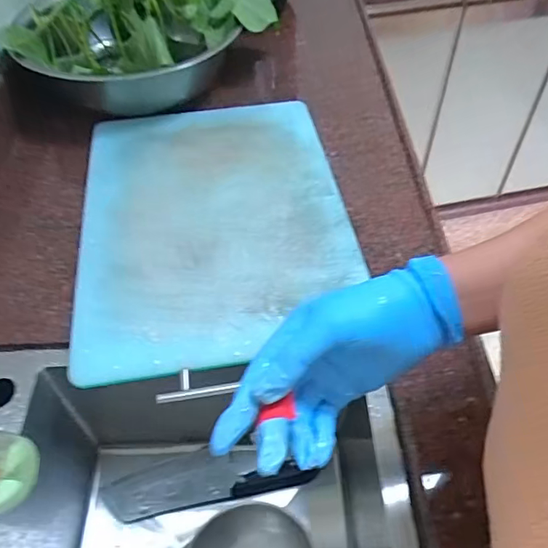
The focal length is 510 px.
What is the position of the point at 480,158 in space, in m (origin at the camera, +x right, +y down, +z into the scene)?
(0.661, -0.370, 1.632)

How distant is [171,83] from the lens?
73.1 cm

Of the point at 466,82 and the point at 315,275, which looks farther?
the point at 466,82

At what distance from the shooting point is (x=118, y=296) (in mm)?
539

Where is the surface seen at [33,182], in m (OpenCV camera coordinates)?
(-0.327, -0.124, 0.690)

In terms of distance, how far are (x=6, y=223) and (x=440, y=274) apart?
1.805 feet

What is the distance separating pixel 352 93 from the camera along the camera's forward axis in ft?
2.710

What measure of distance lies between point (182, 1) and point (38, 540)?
726 millimetres

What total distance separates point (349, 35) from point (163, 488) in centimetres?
107.5

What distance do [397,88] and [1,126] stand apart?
94.4cm

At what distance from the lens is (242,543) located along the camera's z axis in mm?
504

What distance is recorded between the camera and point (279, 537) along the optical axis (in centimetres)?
51.2

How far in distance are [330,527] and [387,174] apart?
1.509ft

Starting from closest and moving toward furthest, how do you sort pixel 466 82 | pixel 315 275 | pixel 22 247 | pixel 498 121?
1. pixel 315 275
2. pixel 22 247
3. pixel 466 82
4. pixel 498 121

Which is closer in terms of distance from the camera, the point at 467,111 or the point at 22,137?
the point at 22,137

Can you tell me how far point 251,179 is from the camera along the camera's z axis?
0.663 m

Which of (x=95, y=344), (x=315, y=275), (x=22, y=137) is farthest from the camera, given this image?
(x=22, y=137)

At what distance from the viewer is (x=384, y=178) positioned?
689 mm

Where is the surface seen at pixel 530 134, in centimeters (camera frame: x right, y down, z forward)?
(81.0, -44.0, 160.7)

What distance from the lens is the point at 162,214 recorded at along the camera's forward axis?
61.4 centimetres

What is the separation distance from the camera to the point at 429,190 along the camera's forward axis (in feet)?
5.560

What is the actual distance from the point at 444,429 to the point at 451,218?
1.415 metres

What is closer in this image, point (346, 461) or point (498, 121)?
point (346, 461)
